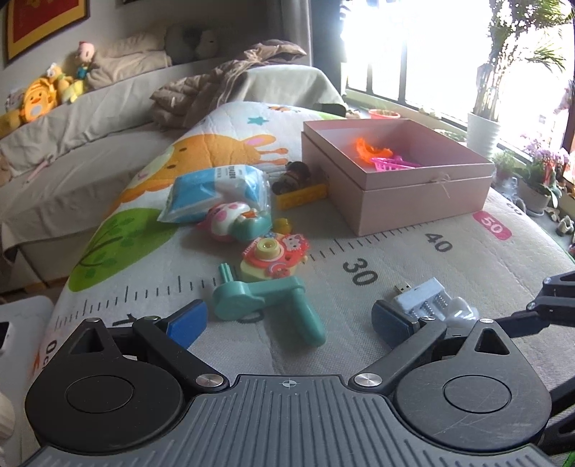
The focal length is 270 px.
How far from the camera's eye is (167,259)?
0.240 m

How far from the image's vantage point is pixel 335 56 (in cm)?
117.0

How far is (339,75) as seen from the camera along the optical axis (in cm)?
125.6

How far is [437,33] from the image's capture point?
1735 millimetres

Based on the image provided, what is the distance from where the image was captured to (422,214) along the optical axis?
0.866 feet

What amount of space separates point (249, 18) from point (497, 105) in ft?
5.819

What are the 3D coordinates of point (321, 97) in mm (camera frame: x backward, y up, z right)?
(-776, 448, 106)

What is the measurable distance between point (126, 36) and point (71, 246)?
1.159 meters

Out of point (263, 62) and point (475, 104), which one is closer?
point (263, 62)

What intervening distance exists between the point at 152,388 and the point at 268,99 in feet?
2.764

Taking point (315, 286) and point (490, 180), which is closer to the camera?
point (315, 286)

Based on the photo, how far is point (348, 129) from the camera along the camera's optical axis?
0.388 meters

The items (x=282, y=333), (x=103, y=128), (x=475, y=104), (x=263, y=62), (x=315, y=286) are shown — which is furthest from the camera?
(x=475, y=104)

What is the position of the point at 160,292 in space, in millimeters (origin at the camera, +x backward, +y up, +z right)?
(-207, -46, -107)

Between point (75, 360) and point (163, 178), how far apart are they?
377mm

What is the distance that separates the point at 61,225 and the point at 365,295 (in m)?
1.020

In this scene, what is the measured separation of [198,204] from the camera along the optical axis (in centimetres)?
26.2

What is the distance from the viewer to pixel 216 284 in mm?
219

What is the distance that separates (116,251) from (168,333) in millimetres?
208

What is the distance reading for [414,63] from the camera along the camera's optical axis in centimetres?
222.4

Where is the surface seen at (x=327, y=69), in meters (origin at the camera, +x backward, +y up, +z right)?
(-1.185, 0.870, 0.201)

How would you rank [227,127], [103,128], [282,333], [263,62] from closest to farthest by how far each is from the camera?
[282,333]
[227,127]
[263,62]
[103,128]

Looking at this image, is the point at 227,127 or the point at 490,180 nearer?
the point at 490,180
